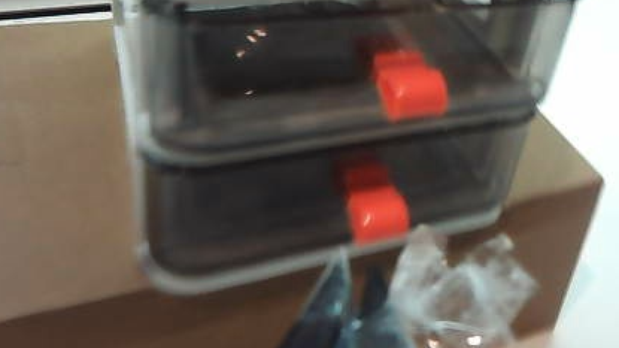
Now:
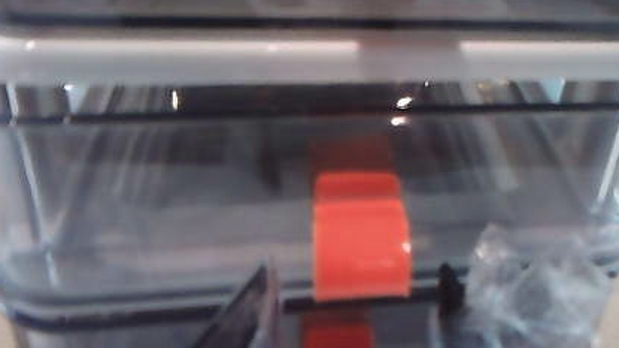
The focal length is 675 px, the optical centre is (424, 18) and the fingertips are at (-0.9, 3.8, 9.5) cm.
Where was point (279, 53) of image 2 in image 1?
out of view
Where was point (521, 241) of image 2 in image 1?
[479, 98]
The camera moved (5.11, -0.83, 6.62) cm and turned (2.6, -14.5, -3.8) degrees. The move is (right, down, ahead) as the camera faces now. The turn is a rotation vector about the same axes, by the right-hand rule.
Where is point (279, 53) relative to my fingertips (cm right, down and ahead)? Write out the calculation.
Match in image 1: out of view, so can't triangulate
Depth ≈ 11.3 cm
Right of the camera = (x - centre x) · depth / focal length = (279 - 424) · 11.3 / 675 = -2.4 cm
Down from the camera = (y - centre y) · depth / focal length = (53 - 18) · 11.3 / 675 = 0.6 cm
From the fingertips = (right, down, depth) - fingertips = (-2.4, 0.6, 11.3) - (-0.9, 3.8, 9.5) = (-1.5, -3.2, 1.8) cm
If I closed now, would that point be between the fingertips? no
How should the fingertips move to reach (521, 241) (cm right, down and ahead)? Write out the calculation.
Match in image 1: (479, 98)
Lens distortion: small
With the camera's turn undone = (479, 98) rotated by (-2.6, 14.5, 3.8) degrees = (652, 144)
Shift in x = 652 - 521 = 131 px
Pixels from centre = 652 - 424 = 228 px
Depth = (focal length · move right - pixels from centre · move ahead) / shift = (675 · 5.11 - 228 · 6.62) / 131 = (3449.25 - 1509.36) / 131 = 1939.89 / 131 = 14.8 cm
Right of the camera = (x - centre x) · depth / focal length = (521 - 424) · 14.8 / 675 = 2.1 cm
Down from the camera = (y - centre y) · depth / focal length = (241 - 18) · 14.8 / 675 = 4.9 cm
From the fingertips = (right, down, depth) - fingertips = (2.1, 4.9, 14.8) - (-0.9, 3.8, 9.5) = (3.0, 1.1, 5.3) cm
If I closed now, would that point be between the fingertips? no
